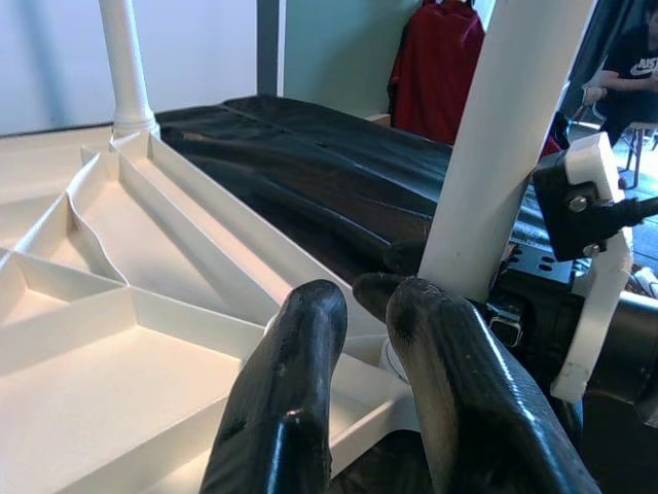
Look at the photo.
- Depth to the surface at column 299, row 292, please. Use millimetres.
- roughly 88 millimetres
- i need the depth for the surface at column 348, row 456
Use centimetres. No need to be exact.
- roughly 17 centimetres
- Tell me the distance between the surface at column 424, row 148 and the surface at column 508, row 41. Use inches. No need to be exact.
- roughly 18 inches
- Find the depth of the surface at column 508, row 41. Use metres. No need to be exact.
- roughly 0.15 metres
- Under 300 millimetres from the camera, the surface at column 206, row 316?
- yes
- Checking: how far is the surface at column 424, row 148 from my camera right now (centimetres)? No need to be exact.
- roughly 59 centimetres
